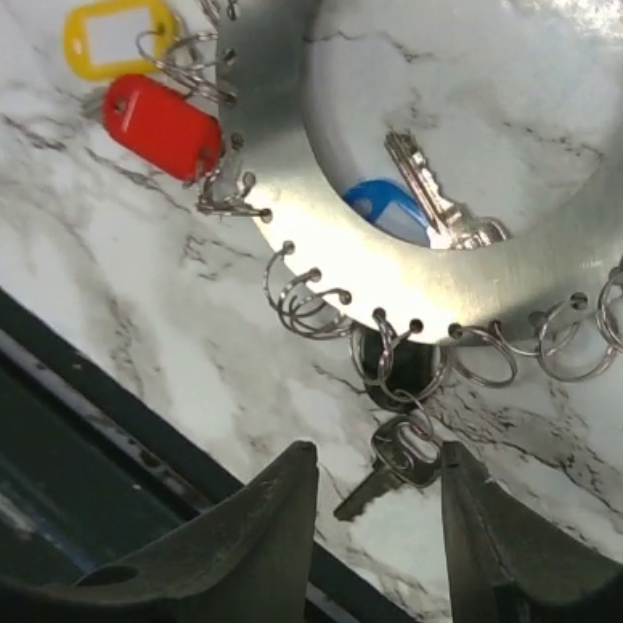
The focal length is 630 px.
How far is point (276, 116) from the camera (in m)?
0.18
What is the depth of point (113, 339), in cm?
24.3
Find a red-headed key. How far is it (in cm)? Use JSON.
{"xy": [146, 116], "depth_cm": 19.7}
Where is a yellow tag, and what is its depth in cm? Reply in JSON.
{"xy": [100, 32], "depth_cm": 20.4}
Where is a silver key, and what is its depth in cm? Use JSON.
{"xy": [456, 228], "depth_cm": 17.7}
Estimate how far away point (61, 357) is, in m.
0.26
